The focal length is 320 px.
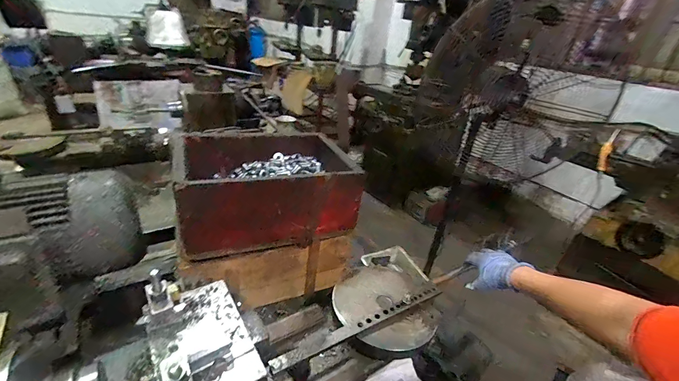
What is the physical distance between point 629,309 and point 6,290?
86.4 cm

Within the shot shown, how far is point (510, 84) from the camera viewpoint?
123.8 cm

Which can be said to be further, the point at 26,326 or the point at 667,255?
the point at 667,255

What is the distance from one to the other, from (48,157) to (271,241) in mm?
872

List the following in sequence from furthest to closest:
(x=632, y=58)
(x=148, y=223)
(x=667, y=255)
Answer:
1. (x=632, y=58)
2. (x=667, y=255)
3. (x=148, y=223)

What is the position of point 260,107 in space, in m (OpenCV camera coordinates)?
(-0.359, -0.379, 1.452)

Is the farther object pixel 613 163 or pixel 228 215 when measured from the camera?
pixel 613 163

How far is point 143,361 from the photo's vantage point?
17.24 inches

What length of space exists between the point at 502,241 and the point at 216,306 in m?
2.531

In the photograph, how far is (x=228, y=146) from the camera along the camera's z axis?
2.533ft

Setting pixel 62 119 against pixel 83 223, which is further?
pixel 62 119

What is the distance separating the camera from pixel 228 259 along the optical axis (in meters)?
0.606

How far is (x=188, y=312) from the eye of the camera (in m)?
0.448

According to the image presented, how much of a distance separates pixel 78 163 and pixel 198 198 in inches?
31.55

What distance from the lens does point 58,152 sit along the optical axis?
3.291 ft

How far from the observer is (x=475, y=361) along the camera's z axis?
2.199 feet

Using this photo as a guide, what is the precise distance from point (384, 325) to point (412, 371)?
0.144m

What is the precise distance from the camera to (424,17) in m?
2.253

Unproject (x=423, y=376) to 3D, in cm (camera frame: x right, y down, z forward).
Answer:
(16.5, 36.4, 62.2)

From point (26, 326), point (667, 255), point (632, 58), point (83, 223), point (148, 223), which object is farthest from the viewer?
point (632, 58)

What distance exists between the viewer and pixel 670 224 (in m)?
1.369

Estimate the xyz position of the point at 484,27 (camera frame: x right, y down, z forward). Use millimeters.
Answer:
(494, -557, 1089)

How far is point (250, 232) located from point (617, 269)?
209.7 centimetres
